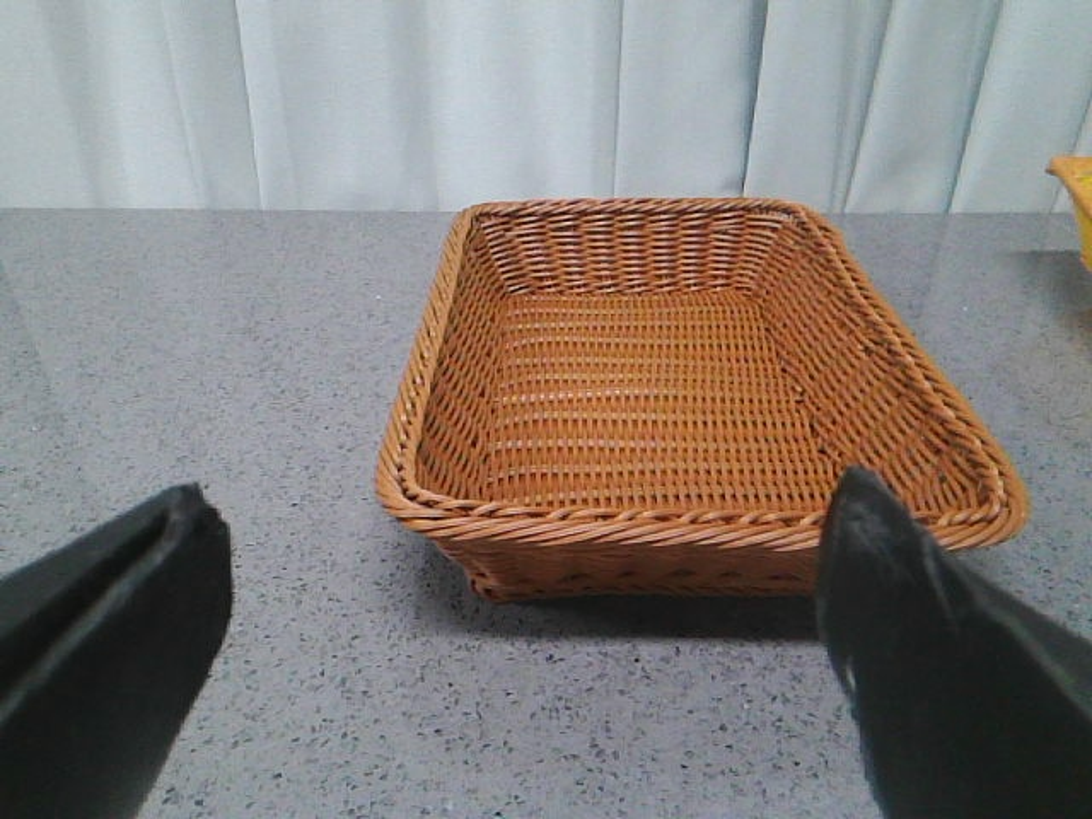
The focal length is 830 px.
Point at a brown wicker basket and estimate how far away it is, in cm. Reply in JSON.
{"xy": [645, 383], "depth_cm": 47.6}
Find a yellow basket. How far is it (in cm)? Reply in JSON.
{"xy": [1063, 166], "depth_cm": 60.0}
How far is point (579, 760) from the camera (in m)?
0.284
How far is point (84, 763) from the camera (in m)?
0.073
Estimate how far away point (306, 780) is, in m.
0.278
